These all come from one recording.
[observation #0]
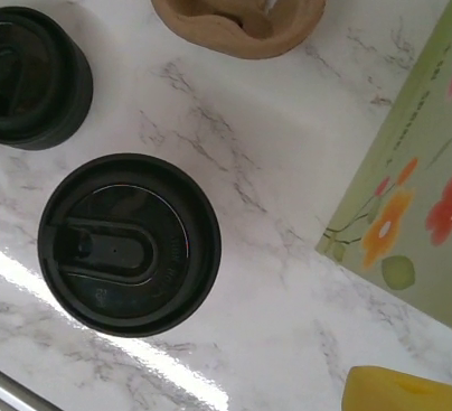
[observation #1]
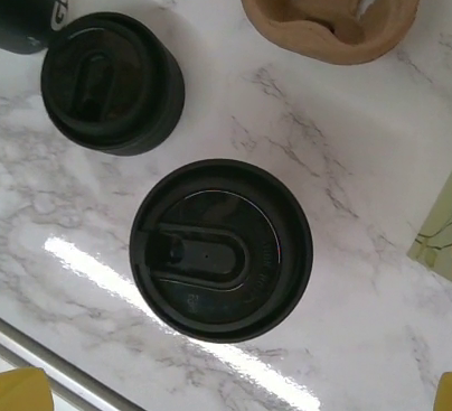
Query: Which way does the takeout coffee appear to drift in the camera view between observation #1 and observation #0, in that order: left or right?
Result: left
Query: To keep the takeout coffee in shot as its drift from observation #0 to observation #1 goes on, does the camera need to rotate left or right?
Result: right
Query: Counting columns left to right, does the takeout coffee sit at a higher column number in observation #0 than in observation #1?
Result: no
